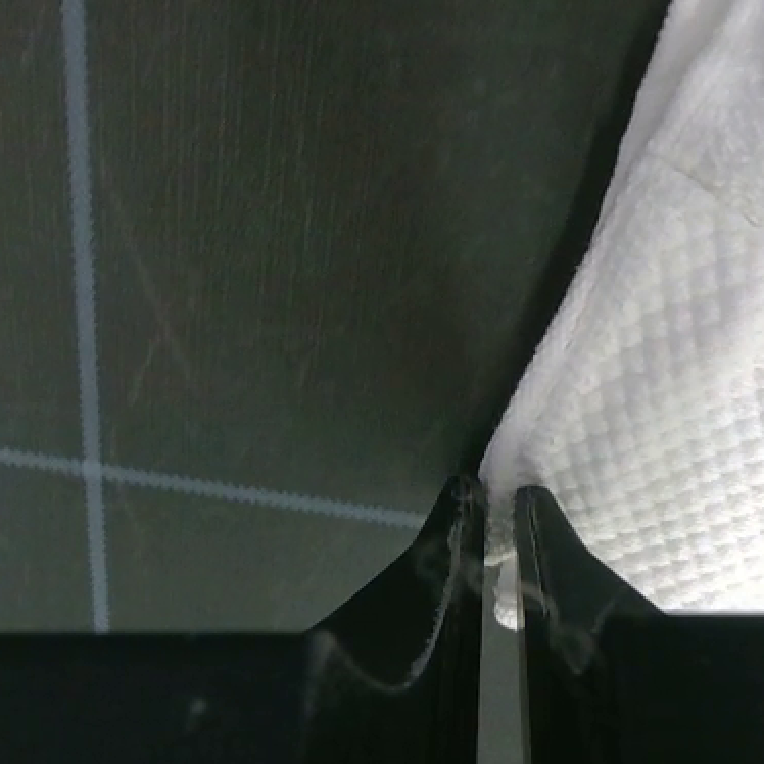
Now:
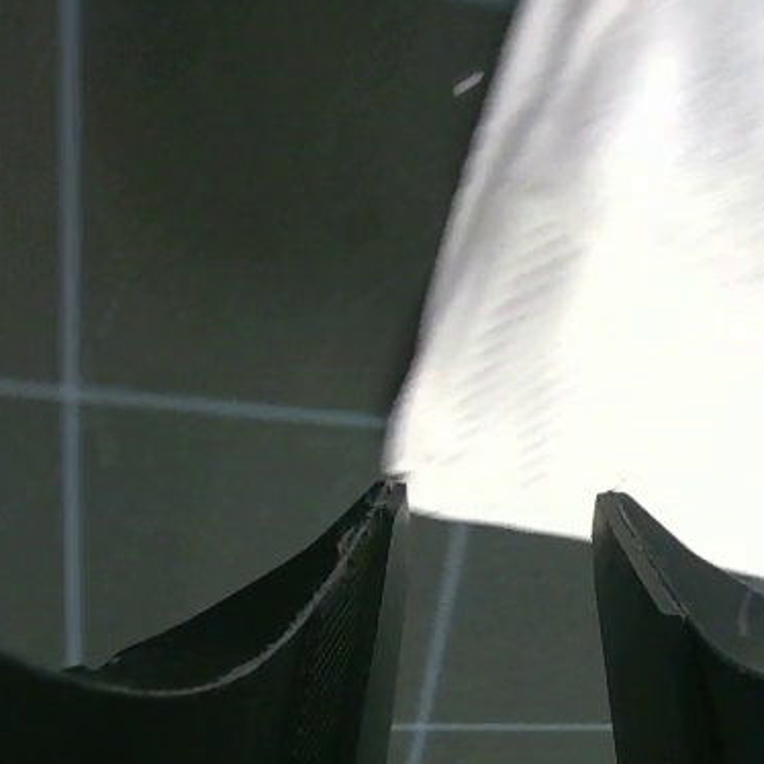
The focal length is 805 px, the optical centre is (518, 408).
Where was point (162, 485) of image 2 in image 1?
[213, 584]
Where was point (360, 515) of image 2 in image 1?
on the gripper
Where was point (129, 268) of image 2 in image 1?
[171, 322]
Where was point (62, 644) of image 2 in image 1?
hidden
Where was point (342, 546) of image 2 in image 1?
on the gripper
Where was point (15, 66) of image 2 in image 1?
[8, 34]
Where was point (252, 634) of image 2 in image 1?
on the gripper
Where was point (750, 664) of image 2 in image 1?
on the gripper
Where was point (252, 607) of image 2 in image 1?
on the gripper
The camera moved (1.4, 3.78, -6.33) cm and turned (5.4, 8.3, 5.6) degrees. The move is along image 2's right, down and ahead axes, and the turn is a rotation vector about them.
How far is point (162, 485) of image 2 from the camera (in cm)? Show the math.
In image 1: (213, 584)
Lens distortion: small
Without the rotation = (213, 584) rotated by (-5.4, -8.3, -5.6) degrees = (85, 719)
Shift in y = 719 - 485 = 234 px
Pixels from centre = 719 - 408 = 311 px
Depth = (focal length · move down - pixels from centre · move ahead) / shift = (805 · 3.78 - 311 · (-6.33)) / 234 = (3042.9 - (-1968.63)) / 234 = 5011.53 / 234 = 21.4 cm
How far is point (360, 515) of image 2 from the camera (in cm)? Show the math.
In image 1: it moves with the camera, so can't triangulate
Estimated depth ≈ 12.5 cm
